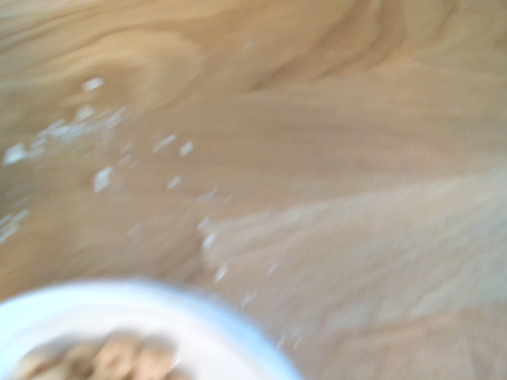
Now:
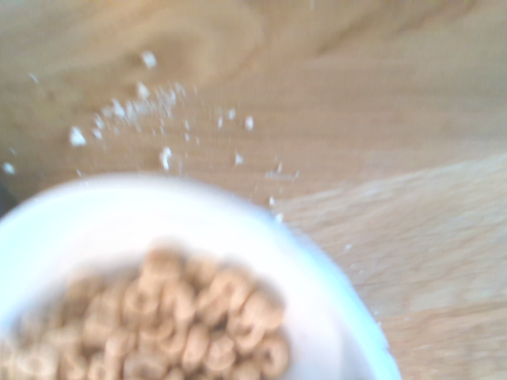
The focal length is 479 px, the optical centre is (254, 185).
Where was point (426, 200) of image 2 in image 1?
[343, 227]
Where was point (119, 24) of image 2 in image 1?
[65, 49]
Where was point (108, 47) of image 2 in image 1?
[52, 69]
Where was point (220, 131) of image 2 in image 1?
[158, 154]
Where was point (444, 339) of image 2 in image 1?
[356, 357]
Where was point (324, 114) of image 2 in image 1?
[255, 144]
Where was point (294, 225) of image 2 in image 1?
[222, 247]
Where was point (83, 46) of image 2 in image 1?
[28, 67]
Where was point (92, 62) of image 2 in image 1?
[36, 82]
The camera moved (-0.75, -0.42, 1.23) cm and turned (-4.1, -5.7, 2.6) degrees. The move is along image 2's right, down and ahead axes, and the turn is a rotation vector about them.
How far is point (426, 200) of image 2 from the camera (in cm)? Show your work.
Match in image 1: (343, 227)
Lens distortion: small
With the camera's turn undone = (343, 227) rotated by (4.1, 5.7, -2.6) degrees = (394, 188)
Parallax in x = 394 − 426 = -32 px
Pixels from centre = 394 − 254 = 140 px
Depth = (focal length × move right − pixels from centre × move ahead) / parallax = (479 × (-0.75) − 140 × 1.23) / (-32) = (-359.25 − 172.2) / (-32) = -531.45 / (-32) = 16.6 cm
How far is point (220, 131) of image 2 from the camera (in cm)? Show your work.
Match in image 1: (158, 154)
Lens distortion: small
With the camera's turn undone = (158, 154) rotated by (4.1, 5.7, -2.6) degrees = (204, 123)
Parallax in x = 204 − 220 = -16 px
Pixels from centre = 204 − 254 = -50 px
Depth = (focal length × move right − pixels from centre × move ahead) / parallax = (479 × (-0.75) − (-50) × 1.23) / (-16) = (-359.25 − (-61.5)) / (-16) = -297.75 / (-16) = 18.6 cm
